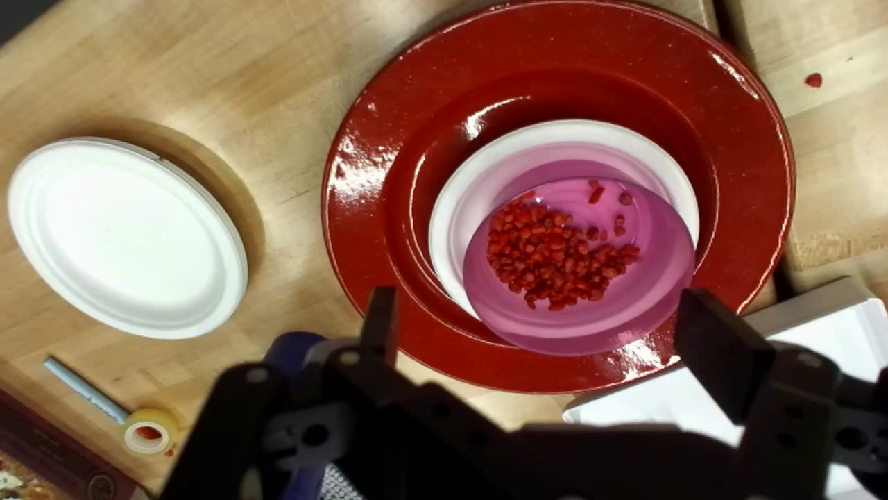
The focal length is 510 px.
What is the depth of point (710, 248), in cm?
29.1
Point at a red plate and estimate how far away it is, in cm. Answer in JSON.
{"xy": [416, 91], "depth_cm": 25.7}
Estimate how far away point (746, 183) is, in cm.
26.4
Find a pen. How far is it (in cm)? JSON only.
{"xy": [87, 389], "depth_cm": 44.8}
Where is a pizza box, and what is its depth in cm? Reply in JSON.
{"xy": [52, 445], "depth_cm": 48.6}
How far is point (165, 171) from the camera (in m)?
0.300
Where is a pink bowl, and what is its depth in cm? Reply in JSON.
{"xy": [610, 326], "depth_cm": 31.0}
